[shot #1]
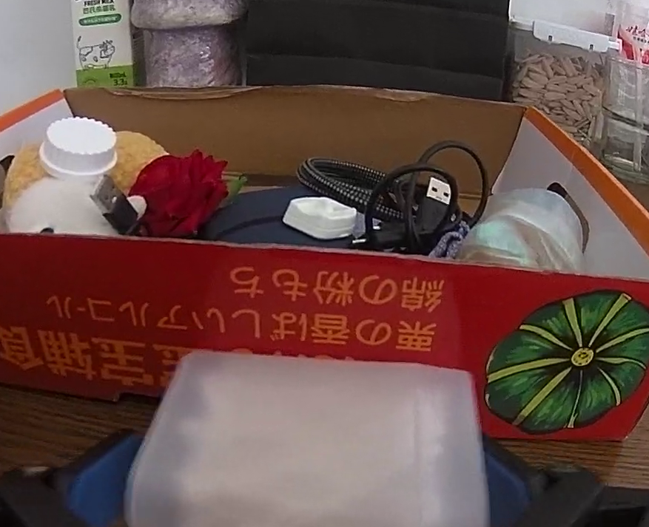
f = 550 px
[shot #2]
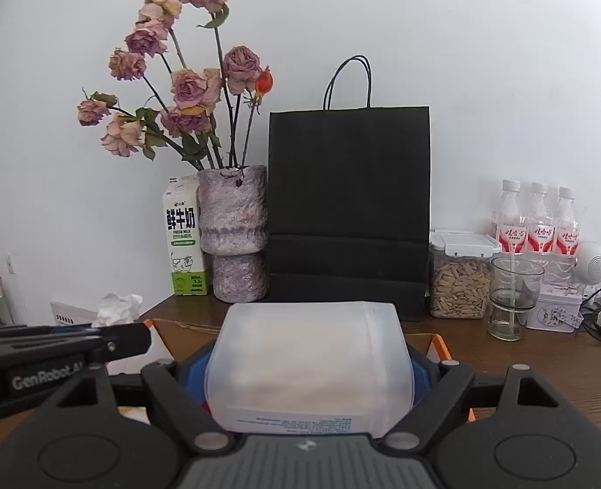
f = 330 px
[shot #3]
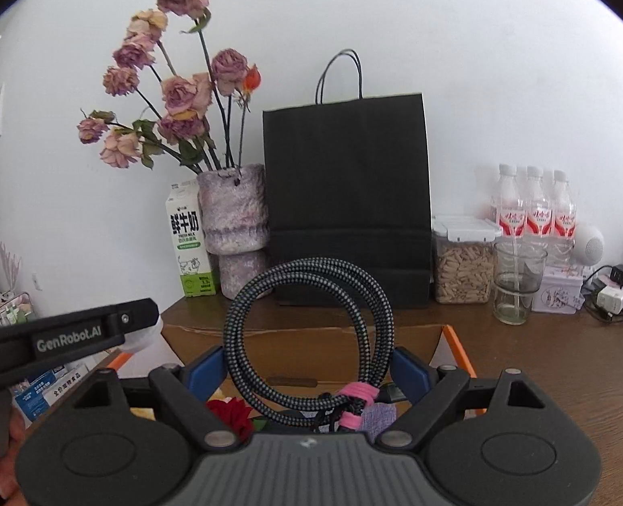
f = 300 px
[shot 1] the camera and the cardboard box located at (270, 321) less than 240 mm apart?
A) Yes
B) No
A
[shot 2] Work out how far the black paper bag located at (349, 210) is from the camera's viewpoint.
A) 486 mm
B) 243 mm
A
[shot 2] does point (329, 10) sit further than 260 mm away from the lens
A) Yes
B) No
A
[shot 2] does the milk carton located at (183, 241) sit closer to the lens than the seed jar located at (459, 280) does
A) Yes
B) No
B
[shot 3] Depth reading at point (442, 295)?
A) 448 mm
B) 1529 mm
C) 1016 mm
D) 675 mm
A
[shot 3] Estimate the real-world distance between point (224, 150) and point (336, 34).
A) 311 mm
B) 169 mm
A
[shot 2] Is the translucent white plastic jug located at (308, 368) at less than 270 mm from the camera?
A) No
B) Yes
B
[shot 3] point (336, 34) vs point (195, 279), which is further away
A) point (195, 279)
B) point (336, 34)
A
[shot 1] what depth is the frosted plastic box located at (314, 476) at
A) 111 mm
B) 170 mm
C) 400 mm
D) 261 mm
A
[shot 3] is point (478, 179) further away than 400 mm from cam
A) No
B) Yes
B
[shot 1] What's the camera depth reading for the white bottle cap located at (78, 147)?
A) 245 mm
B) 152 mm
A
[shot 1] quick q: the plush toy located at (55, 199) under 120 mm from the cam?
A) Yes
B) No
B
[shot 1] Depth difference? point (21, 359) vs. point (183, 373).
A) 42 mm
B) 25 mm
B
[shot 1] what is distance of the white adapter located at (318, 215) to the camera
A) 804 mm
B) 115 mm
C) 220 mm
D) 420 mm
C
